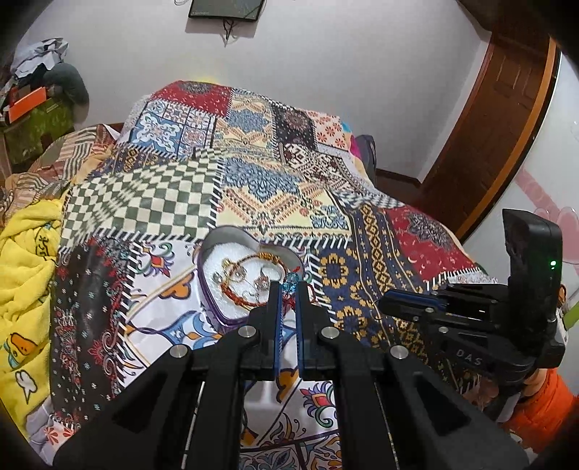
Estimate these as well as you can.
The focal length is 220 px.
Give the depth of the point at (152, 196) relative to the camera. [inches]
8.6in.

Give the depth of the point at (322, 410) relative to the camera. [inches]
5.5in.

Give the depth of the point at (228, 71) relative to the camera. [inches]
40.7in.

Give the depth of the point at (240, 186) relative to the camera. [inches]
10.6in.

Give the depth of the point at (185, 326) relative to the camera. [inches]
6.4in.

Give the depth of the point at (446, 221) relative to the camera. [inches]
63.7in.

